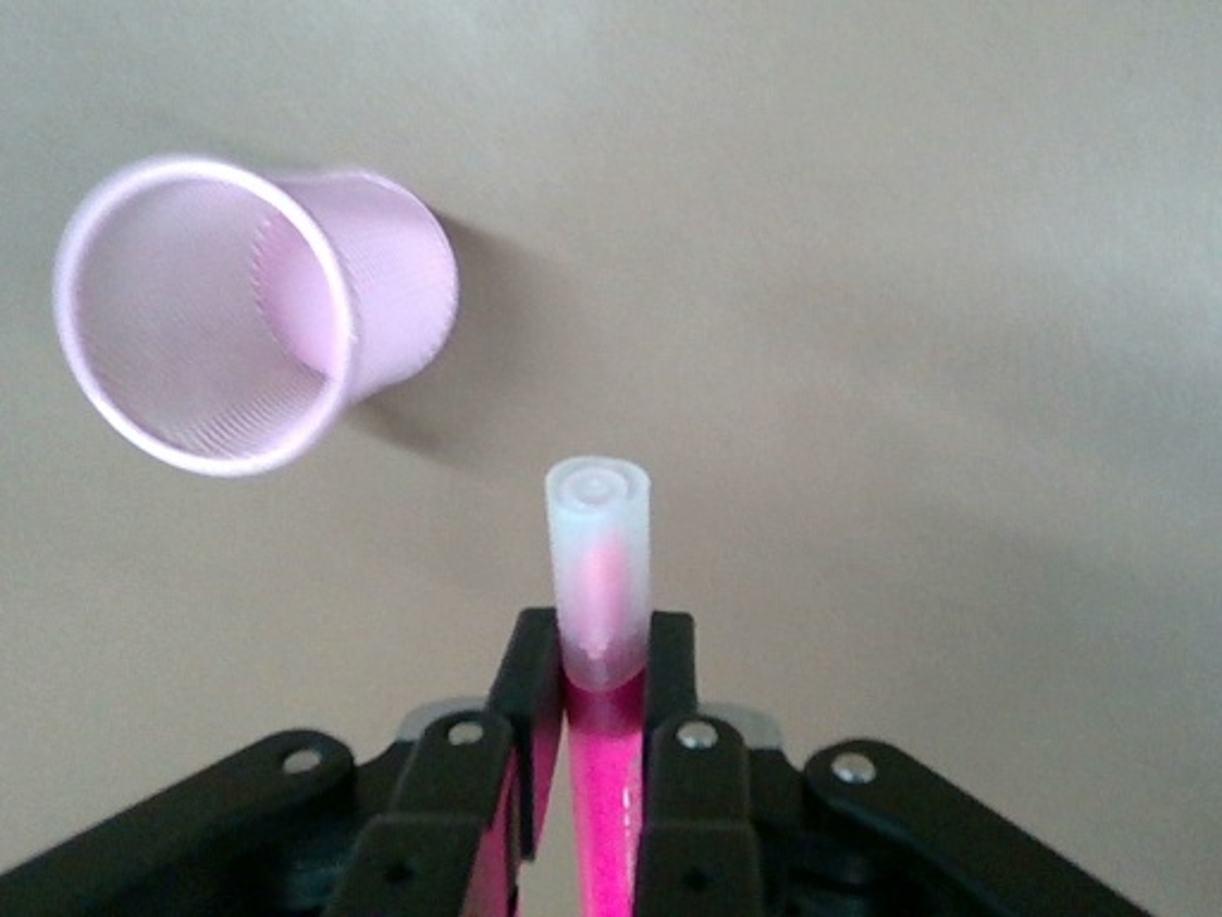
With the camera unmoved, the horizontal direction the pink cup at pixel 232,302 must move in to be centred is right.
Toward the pink marker at pixel 597,497, the pink cup at pixel 232,302 must move in the image in this vertical direction: down.
Relative to the pink marker at pixel 597,497, the pink cup at pixel 232,302 in camera depth is farther.
